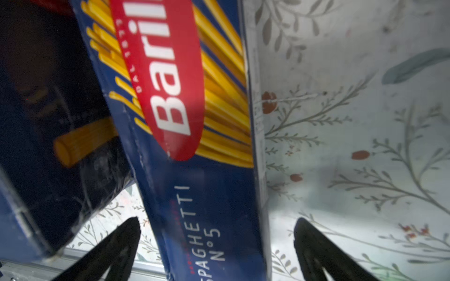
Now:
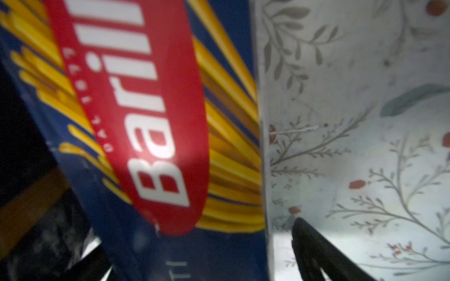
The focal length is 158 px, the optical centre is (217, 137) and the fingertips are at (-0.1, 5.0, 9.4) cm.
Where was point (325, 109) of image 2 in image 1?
[323, 78]
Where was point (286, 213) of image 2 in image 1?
[288, 180]
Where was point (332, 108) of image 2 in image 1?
[331, 76]
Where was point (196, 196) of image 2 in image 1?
[195, 127]
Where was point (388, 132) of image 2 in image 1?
[392, 101]
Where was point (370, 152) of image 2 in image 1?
[373, 121]
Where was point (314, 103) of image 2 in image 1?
[312, 71]
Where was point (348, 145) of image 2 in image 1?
[348, 113]
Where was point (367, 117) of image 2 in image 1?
[368, 85]
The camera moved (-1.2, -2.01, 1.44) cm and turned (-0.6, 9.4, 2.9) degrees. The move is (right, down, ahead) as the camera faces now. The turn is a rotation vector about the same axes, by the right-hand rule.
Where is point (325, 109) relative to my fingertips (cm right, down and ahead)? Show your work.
Same point in image 1: (323, 78)
Lens distortion: small
Without the rotation = (323, 78) rotated by (0.6, -9.4, -2.9) degrees = (286, 77)
Disparity in x = 286 − 325 = -39 px
Pixels from centre = 286 − 217 = 69 px
Depth = (focal length × move right − pixels from centre × move ahead) ÷ disparity = (158 × (-1.2) − 69 × 1.44) ÷ (-39) = (-189.6 − 99.36) ÷ (-39) = -288.96 ÷ (-39) = 7.4 cm
Right of the camera = (x − centre x) × depth ÷ focal length = (325 − 217) × 7.4 ÷ 158 = 5.1 cm
Down from the camera = (y − centre y) × depth ÷ focal length = (109 − 137) × 7.4 ÷ 158 = -1.3 cm
Offset = (right, down, depth) − fingertips = (5.1, -1.3, 7.4) − (-0.1, 5.0, 9.4) = (5.2, -6.3, -2.0) cm
Between the fingers? no
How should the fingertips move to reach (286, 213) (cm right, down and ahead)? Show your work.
Same point in image 1: (288, 180)
Lens distortion: small
Without the rotation = (288, 180) rotated by (0.6, -9.4, -2.9) degrees = (260, 173)
Disparity in y = 173 − 213 = -40 px
Pixels from centre = 173 − 137 = 36 px
Depth = (focal length × move down − pixels from centre × move ahead) ÷ disparity = (158 × (-2.01) − 36 × 1.44) ÷ (-40) = (-317.58 − 51.84) ÷ (-40) = -369.42 ÷ (-40) = 9.2 cm
Right of the camera ≈ 4.1 cm
Down from the camera ≈ 4.2 cm
Offset = (right, down, depth) − fingertips = (4.1, 4.2, 9.2) − (-0.1, 5.0, 9.4) = (4.2, -0.8, -0.2) cm
Between the fingers? maybe
